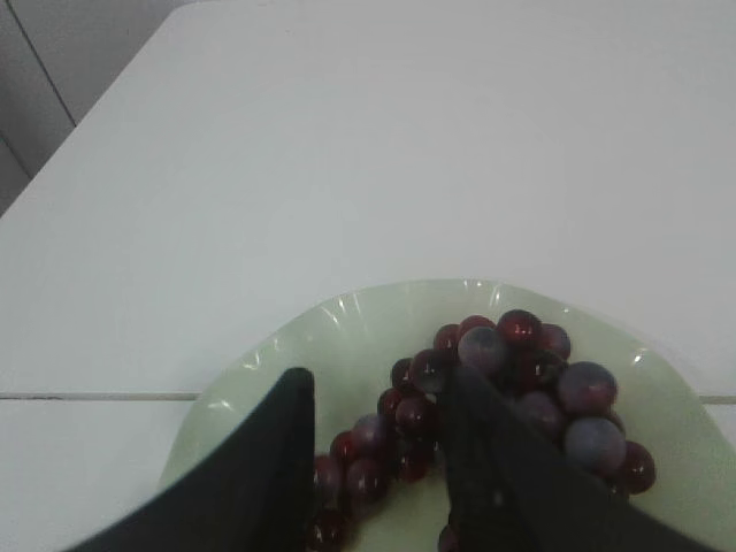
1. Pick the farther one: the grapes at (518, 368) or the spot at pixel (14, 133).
The spot at pixel (14, 133).
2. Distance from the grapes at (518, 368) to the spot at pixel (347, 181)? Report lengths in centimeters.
~24.9 centimetres.
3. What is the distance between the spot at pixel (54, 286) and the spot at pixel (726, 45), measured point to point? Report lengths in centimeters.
~58.3 centimetres.
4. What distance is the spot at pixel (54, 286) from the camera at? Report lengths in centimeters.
~39.1 centimetres.
